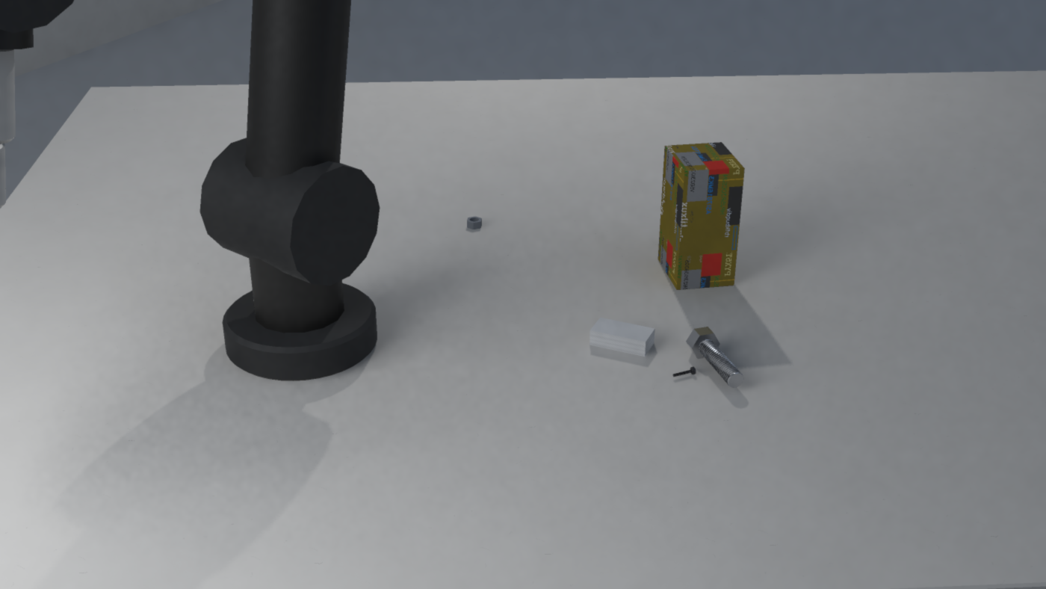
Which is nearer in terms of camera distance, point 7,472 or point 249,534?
point 249,534

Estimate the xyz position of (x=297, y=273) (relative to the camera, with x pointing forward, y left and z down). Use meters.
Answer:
(1.079, 0.193, -0.018)

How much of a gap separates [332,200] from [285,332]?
0.138 meters

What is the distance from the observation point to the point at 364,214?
3.668ft

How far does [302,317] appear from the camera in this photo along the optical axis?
1130mm

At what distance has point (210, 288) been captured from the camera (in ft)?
4.232

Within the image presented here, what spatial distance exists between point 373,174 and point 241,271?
29.1 centimetres

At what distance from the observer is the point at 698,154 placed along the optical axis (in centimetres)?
126.8

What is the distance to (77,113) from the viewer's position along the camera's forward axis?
1.755m

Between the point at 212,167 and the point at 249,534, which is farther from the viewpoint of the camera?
the point at 212,167

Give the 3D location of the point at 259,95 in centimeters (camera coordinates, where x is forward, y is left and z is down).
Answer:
(105.9, 22.2, -16.8)

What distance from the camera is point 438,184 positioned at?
1.533 metres

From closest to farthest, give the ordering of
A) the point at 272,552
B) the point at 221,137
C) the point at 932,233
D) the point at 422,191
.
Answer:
the point at 272,552 → the point at 932,233 → the point at 422,191 → the point at 221,137

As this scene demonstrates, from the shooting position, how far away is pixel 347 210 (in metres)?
1.098

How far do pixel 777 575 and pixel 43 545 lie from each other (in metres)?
0.535

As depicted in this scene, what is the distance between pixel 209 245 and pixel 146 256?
0.224 ft

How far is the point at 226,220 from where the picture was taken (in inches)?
43.25
